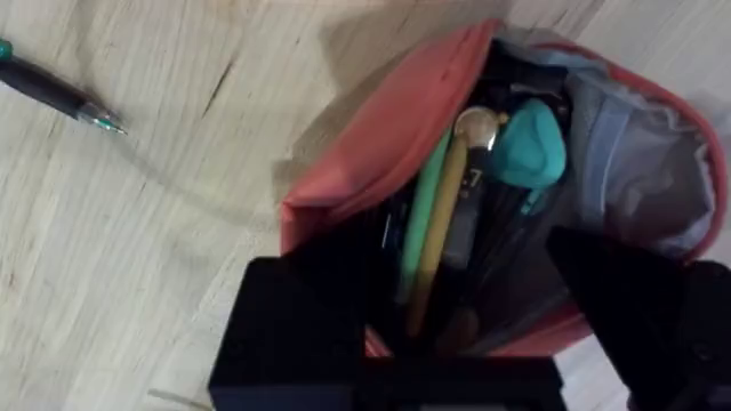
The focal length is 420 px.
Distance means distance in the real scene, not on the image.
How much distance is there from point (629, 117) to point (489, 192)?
67mm

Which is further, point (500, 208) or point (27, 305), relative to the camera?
point (27, 305)

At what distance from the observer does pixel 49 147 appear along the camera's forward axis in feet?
0.699

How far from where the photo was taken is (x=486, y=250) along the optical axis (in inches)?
8.50

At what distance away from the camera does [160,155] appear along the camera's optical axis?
0.218m

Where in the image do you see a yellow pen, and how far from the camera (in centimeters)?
(440, 228), 20.7 centimeters

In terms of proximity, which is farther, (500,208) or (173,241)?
(173,241)

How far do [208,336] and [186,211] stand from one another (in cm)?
9.0

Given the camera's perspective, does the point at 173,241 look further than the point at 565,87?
Yes

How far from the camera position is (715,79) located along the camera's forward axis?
0.702 feet

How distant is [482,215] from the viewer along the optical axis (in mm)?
211

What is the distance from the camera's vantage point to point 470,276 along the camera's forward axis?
220 millimetres

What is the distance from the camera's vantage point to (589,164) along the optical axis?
0.185 meters

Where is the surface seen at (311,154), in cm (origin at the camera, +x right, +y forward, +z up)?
(-2.7, 22.1, 2.9)

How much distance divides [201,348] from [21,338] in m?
0.111

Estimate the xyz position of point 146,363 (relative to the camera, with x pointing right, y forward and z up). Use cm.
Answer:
(-14.4, 27.8, -10.3)

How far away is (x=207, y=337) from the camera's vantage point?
271mm

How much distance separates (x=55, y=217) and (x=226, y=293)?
102mm
